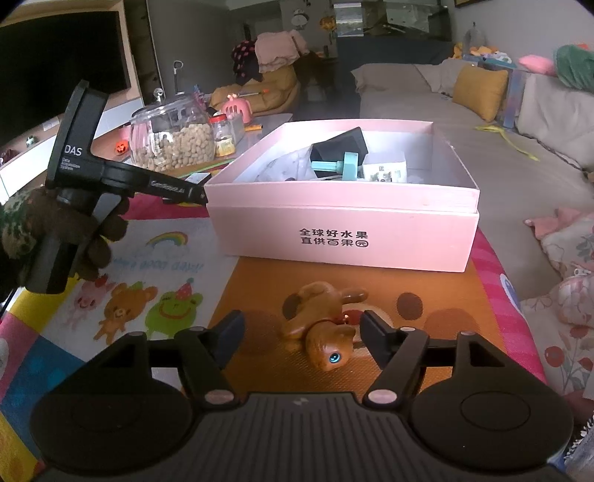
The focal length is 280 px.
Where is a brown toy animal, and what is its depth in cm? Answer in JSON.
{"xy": [329, 342], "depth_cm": 12.6}
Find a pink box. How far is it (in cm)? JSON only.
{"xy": [384, 225], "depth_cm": 17.8}
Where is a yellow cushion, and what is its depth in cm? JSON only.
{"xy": [479, 89], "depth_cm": 90.1}
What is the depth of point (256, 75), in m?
2.185
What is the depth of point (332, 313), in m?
0.140
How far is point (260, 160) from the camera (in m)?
0.281
